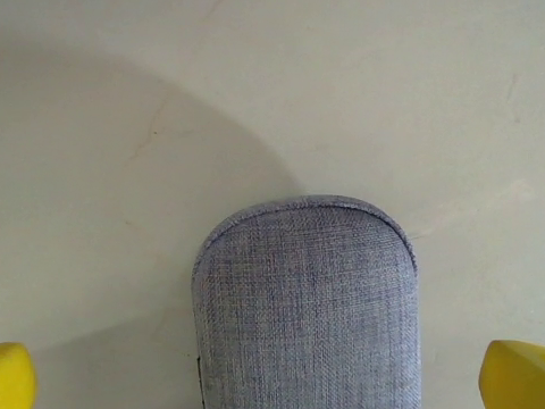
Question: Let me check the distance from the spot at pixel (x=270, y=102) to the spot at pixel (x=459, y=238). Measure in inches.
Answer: 2.8 inches

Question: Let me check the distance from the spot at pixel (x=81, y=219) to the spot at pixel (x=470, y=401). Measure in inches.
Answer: 5.7 inches

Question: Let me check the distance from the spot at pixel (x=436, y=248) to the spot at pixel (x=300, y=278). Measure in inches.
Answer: 2.1 inches

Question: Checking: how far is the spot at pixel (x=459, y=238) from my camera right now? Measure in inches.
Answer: 5.5 inches

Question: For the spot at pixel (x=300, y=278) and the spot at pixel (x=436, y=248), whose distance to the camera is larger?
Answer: the spot at pixel (x=436, y=248)

